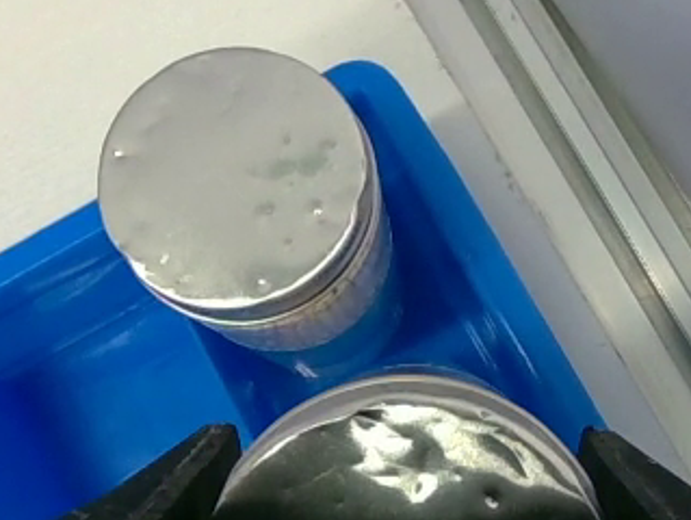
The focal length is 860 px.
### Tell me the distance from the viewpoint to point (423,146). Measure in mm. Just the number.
249

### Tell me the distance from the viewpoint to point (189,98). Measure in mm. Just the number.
183

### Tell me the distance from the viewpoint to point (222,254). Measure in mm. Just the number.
175

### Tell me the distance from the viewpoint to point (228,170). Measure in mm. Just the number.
178

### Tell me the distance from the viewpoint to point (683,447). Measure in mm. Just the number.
309

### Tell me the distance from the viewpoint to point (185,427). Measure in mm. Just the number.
319

